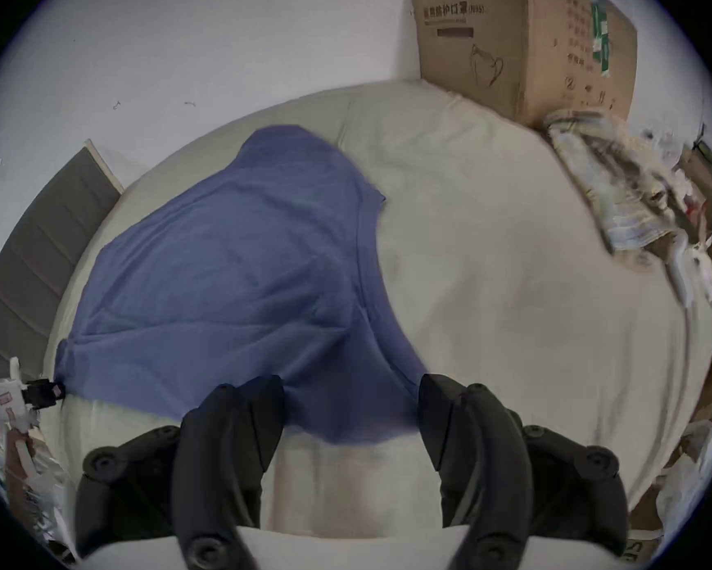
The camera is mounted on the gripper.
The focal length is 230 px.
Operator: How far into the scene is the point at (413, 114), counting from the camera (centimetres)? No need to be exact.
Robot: 38 cm
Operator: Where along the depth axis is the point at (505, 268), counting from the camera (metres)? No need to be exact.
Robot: 0.17 m
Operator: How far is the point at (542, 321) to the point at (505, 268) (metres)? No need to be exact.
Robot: 0.05 m
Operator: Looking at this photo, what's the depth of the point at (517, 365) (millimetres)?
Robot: 128 mm
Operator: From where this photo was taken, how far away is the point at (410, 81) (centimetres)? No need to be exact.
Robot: 61 cm
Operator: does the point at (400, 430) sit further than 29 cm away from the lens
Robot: no
